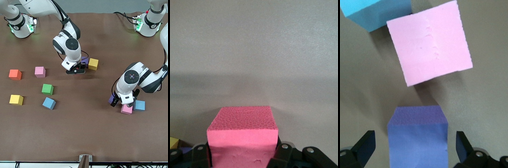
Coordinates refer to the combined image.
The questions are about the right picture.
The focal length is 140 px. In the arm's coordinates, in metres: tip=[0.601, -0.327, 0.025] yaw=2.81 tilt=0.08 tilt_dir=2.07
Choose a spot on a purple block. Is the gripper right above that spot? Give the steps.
Purple block: at (418, 139)
Spot straight below the gripper: (415, 138)
Error right in the image ≈ 0.003 m
Error up in the image ≈ 0.015 m
Image right, in the arm's axes = (cos(yaw), sin(yaw)) = (cos(2.81), sin(2.81)) = (-0.946, 0.326)
Image up, in the arm's axes = (-sin(yaw), cos(yaw)) = (-0.326, -0.946)
Move = error right × image right + error up × image up = 0.003 × (-0.946, 0.326) + 0.015 × (-0.326, -0.946) = (-0.008, -0.013) m
Goal = tip + move = (0.601, -0.327) + (-0.008, -0.013) = (0.593, -0.340) m
Length of the move = √((-0.008)² + (-0.013)²) = 0.015 m
Lined up (within 0.02 m)? 0.015 < 0.02, so yes
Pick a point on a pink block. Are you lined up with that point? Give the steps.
Pink block: at (430, 46)
Spot straight below the gripper: (415, 138)
Error right in the image ≈ 0.017 m
Error up in the image ≈ 0.102 m
Image right, in the arm's axes = (cos(yaw), sin(yaw)) = (cos(2.81), sin(2.81)) = (-0.946, 0.326)
Image up, in the arm's axes = (-sin(yaw), cos(yaw)) = (-0.326, -0.946)
Move = error right × image right + error up × image up = 0.017 × (-0.946, 0.326) + 0.102 × (-0.326, -0.946) = (-0.049, -0.091) m
Goal = tip + move = (0.601, -0.327) + (-0.049, -0.091) = (0.552, -0.418) m
Length of the move = √((-0.049)² + (-0.091)²) = 0.103 m
Lined up (within 0.02 m)? 0.103 ≥ 0.02, so no
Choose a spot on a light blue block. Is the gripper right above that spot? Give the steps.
Light blue block: at (373, 12)
Spot straight below the gripper: (415, 138)
Error right in the image ≈ -0.035 m
Error up in the image ≈ 0.136 m
Image right, in the arm's axes = (cos(yaw), sin(yaw)) = (cos(2.81), sin(2.81)) = (-0.946, 0.326)
Image up, in the arm's axes = (-sin(yaw), cos(yaw)) = (-0.326, -0.946)
Move = error right × image right + error up × image up = -0.035 × (-0.946, 0.326) + 0.136 × (-0.326, -0.946) = (-0.011, -0.140) m
Goal = tip + move = (0.601, -0.327) + (-0.011, -0.140) = (0.590, -0.467) m
Length of the move = √((-0.011)² + (-0.140)²) = 0.140 m
Lined up (within 0.02 m)? 0.140 ≥ 0.02, so no
